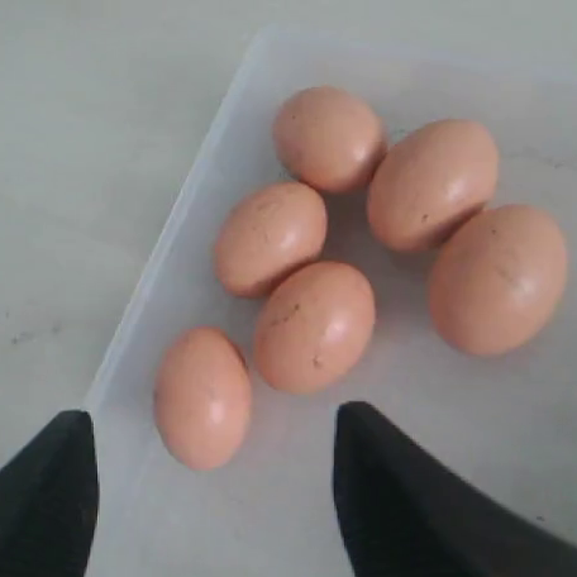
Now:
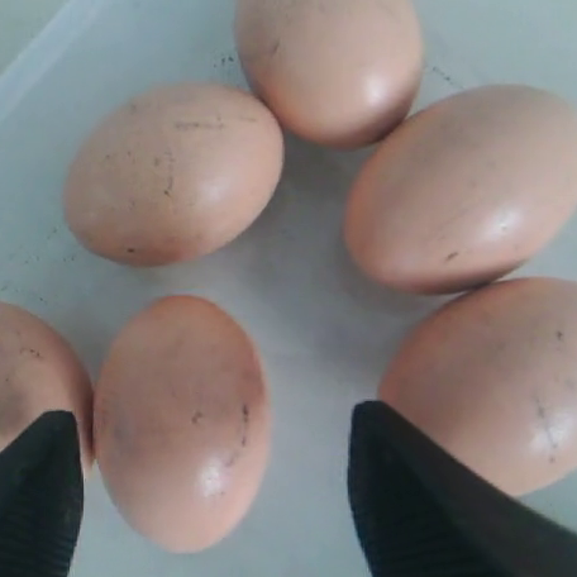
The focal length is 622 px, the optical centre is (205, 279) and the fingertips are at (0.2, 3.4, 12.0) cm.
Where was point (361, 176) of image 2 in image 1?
[367, 200]
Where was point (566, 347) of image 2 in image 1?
[499, 236]
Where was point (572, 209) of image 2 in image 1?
[491, 169]
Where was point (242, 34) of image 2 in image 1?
[281, 155]
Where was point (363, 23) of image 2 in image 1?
[339, 122]
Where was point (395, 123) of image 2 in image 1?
[376, 164]
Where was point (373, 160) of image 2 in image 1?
[370, 188]
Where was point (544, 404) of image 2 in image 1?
[502, 268]
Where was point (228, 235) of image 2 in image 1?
[308, 255]
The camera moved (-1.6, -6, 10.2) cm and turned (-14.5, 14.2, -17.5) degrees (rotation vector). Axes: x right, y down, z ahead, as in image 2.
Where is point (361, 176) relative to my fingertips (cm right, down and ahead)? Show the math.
Match in image 1: (367, 200)
Lens distortion: small
Without the rotation = (367, 200) rotated by (14.5, -14.2, 17.5) degrees = (256, 71)
Parallax in x = 256 - 361 = -105 px
Pixels from centre = 256 - 205 = 51 px
Depth = (focal length * move right - pixels from centre * move ahead) / parallax = (622 * (-1.6) - 51 * 10.2) / (-105) = (-995.2 - 520.2) / (-105) = -1515.4 / (-105) = 14.4 cm
Right of the camera = (x - centre x) * depth / focal length = (361 - 205) * 14.4 / 622 = 3.6 cm
Down from the camera = (y - centre y) * depth / focal length = (176 - 279) * 14.4 / 622 = -2.4 cm
Offset = (right, down, depth) - fingertips = (3.6, -2.4, 14.4) - (0.2, 3.4, 12.0) = (3.4, -5.8, 2.4) cm
If I closed now, would that point be between the fingertips? no
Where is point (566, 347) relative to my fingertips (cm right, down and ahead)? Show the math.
Match in image 1: (499, 236)
Lens distortion: small
Without the rotation = (499, 236) rotated by (14.5, -14.2, 17.5) degrees = (357, 149)
Parallax in x = 357 - 566 = -209 px
Pixels from centre = 357 - 205 = 152 px
Depth = (focal length * move right - pixels from centre * move ahead) / parallax = (622 * (-1.6) - 152 * 10.2) / (-209) = (-995.2 - 1550.4) / (-209) = -2545.6 / (-209) = 12.2 cm
Right of the camera = (x - centre x) * depth / focal length = (566 - 205) * 12.2 / 622 = 7.1 cm
Down from the camera = (y - centre y) * depth / focal length = (347 - 279) * 12.2 / 622 = 1.3 cm
Offset = (right, down, depth) - fingertips = (7.1, 1.3, 12.2) - (0.2, 3.4, 12.0) = (6.9, -2.1, 0.2) cm
If I closed now, would that point be between the fingertips? no
